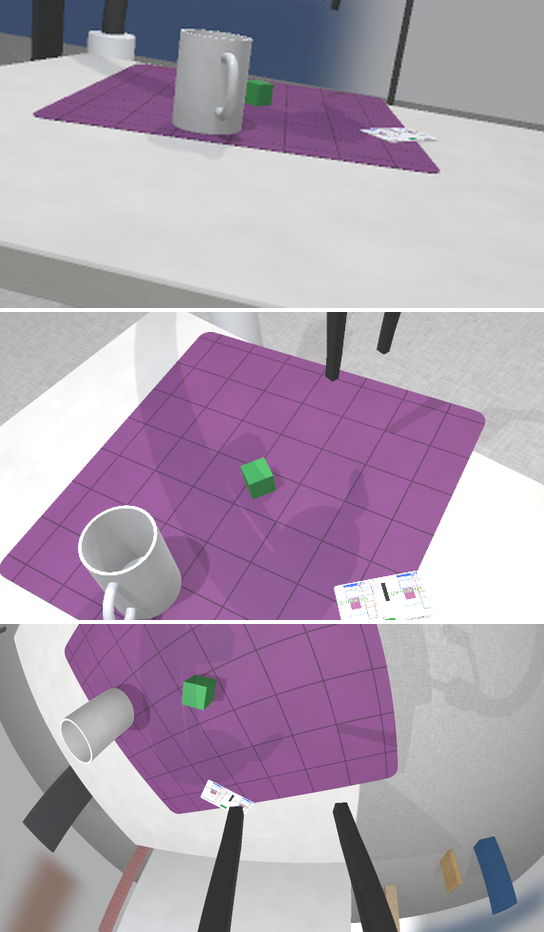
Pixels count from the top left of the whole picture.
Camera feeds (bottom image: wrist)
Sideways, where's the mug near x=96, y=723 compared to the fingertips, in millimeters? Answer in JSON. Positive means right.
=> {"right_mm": -231}
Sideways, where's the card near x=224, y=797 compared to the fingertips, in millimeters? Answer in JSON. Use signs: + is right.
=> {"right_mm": -89}
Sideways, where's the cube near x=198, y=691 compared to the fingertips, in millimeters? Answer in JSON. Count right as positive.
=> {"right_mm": -88}
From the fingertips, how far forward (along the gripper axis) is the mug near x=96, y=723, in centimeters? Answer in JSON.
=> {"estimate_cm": 10.8}
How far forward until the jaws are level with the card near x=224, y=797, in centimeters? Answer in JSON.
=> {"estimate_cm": 15.0}
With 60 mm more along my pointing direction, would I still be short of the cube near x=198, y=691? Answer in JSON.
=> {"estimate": true}
